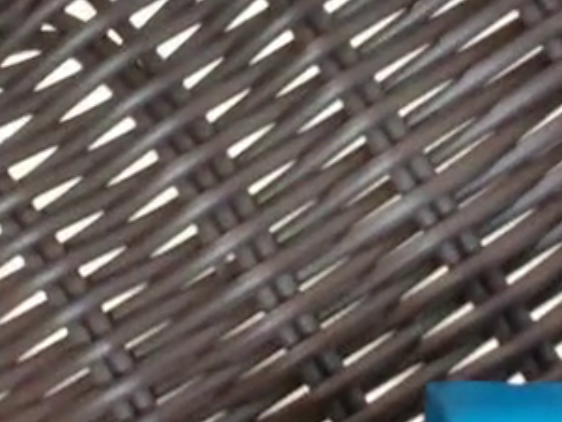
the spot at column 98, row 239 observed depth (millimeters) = 151
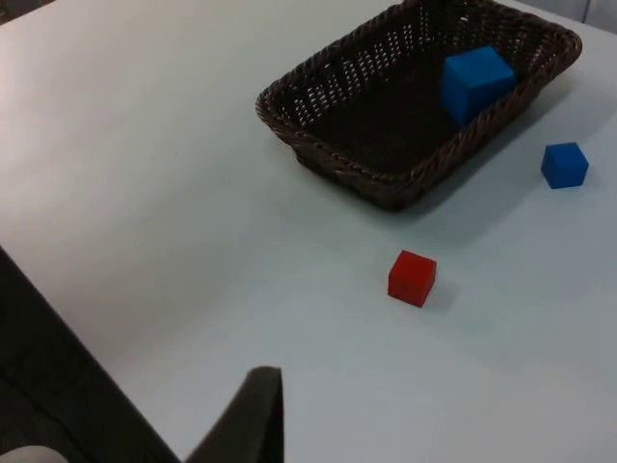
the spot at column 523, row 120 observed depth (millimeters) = 610
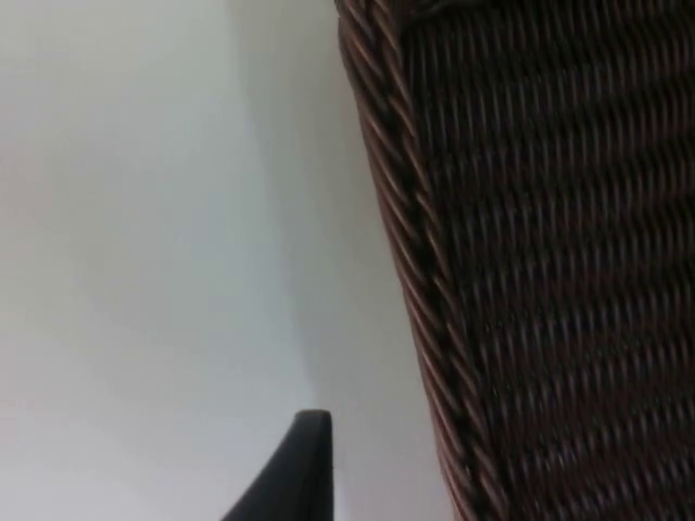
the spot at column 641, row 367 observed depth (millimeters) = 271
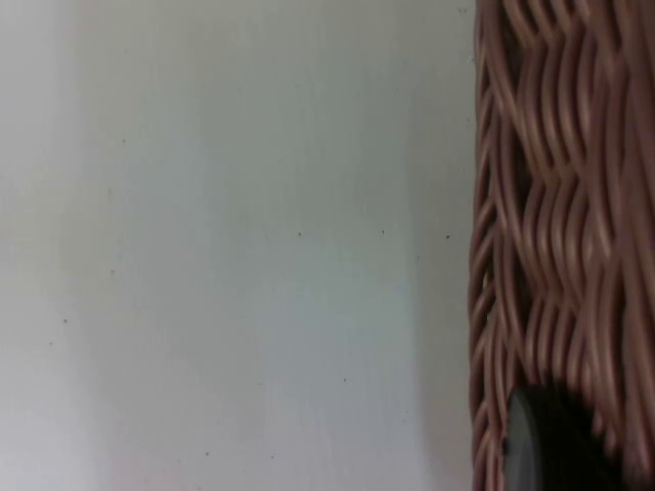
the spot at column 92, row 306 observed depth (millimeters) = 211
